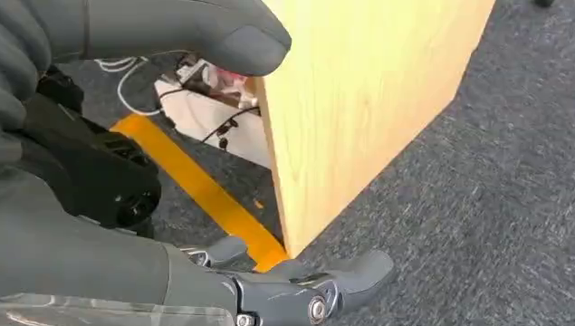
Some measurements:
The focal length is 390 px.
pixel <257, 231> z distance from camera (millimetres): 733
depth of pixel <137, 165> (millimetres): 353
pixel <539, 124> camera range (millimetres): 839
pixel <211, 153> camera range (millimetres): 835
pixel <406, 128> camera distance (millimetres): 751
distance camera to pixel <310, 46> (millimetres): 382
